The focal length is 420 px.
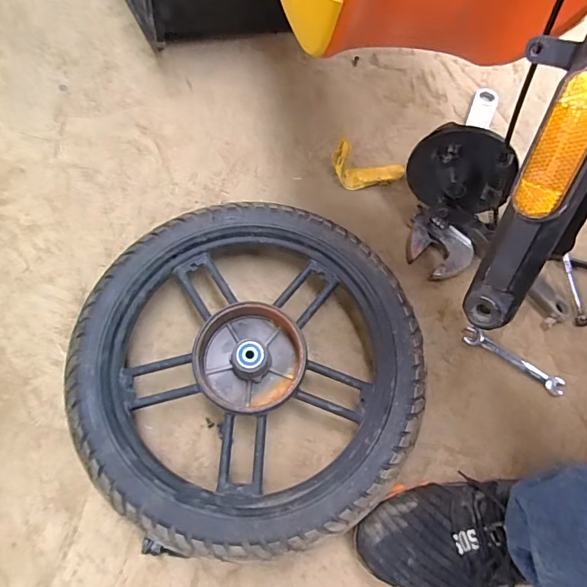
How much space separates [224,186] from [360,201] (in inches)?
7.78

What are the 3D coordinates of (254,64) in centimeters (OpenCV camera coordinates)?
(-6.4, -37.6, 69.8)

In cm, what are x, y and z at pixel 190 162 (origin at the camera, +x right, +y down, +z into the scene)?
(-15.1, -19.2, 62.4)

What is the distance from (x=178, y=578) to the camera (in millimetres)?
432

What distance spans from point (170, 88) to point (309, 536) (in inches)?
25.66

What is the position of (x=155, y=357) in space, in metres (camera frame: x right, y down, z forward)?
(-0.167, 0.077, 0.515)

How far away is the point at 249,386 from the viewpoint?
48.2 centimetres

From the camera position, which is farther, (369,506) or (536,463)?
(536,463)

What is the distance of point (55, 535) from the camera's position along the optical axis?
0.44m

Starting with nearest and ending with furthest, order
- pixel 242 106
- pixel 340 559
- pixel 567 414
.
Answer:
pixel 340 559, pixel 567 414, pixel 242 106

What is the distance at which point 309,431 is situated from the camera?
0.49 meters

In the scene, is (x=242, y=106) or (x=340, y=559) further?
(x=242, y=106)

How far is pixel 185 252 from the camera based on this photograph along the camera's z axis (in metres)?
0.50

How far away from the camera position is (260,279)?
563mm

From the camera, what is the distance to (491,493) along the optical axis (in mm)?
400

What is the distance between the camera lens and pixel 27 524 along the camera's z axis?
446mm

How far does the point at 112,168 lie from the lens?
61.9 cm

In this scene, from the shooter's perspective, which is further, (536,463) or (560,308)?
(560,308)

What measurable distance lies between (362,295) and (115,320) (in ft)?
0.92

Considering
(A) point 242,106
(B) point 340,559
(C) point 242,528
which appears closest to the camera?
(C) point 242,528

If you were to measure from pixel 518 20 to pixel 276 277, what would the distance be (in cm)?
38.4

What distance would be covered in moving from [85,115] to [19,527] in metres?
0.56

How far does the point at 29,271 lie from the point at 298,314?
356 millimetres
